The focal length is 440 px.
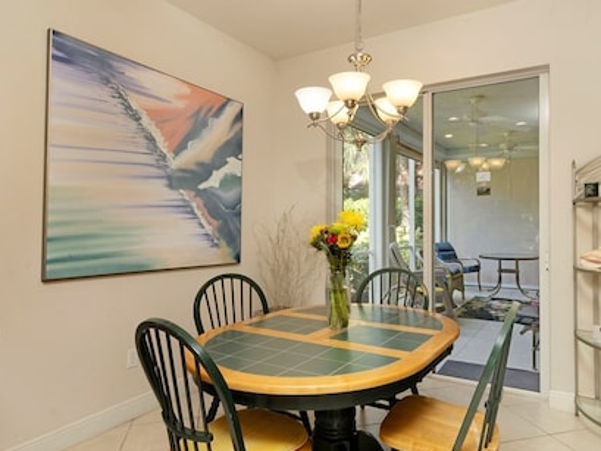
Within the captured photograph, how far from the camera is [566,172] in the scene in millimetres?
2808

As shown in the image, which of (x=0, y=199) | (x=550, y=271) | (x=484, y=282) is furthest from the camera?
(x=484, y=282)

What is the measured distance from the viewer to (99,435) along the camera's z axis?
2.66 metres

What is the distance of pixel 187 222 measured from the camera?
10.5 feet

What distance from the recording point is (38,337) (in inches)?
95.2

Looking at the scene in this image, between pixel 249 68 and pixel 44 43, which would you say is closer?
pixel 44 43

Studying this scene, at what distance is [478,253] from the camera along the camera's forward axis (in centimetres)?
345

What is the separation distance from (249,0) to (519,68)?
1.97 meters

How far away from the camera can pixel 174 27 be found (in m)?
3.16

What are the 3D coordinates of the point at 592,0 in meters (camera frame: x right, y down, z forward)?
(1.92, -1.47, 2.71)

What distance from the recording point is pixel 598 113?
2697 mm

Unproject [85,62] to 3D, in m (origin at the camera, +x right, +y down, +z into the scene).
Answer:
(-1.23, -0.94, 2.58)

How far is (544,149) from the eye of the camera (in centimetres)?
296

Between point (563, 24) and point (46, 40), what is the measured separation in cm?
319

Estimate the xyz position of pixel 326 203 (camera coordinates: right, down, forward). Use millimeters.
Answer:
(251, -201, 3931)

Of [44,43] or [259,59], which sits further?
[259,59]

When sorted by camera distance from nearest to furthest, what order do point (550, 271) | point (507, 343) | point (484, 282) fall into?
point (507, 343)
point (550, 271)
point (484, 282)

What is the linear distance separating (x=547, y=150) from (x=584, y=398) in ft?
5.46

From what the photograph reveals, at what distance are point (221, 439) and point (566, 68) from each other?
3018 millimetres

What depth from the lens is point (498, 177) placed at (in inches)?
131

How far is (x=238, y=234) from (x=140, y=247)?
0.98m

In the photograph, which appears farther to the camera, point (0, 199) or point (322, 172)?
point (322, 172)

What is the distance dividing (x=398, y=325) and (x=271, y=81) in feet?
9.28
